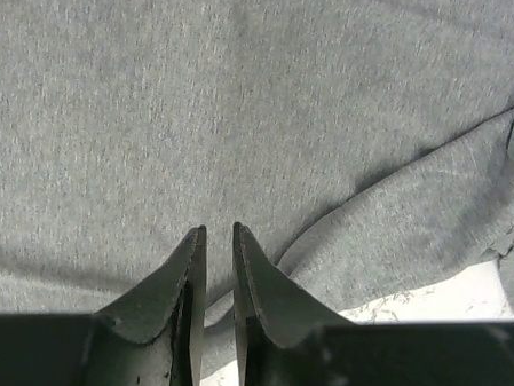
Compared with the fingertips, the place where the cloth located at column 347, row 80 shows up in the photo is higher.
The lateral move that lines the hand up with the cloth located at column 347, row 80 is 7.6 cm right.
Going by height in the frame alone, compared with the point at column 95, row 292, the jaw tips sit higher.
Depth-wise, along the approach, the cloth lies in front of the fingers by 13.6 cm.
